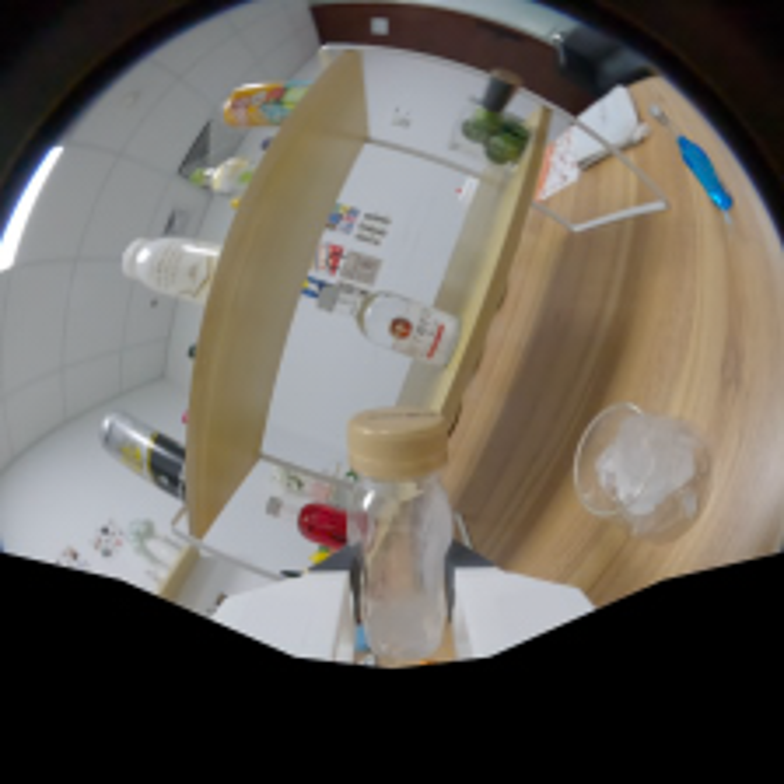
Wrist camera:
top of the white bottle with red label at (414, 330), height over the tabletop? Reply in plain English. Its top is 10 inches up.
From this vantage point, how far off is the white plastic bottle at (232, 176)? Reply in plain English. The camera is 7 inches from the white plastic bottle at (232, 176).
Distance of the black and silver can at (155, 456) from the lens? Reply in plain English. Looks like 9 inches.
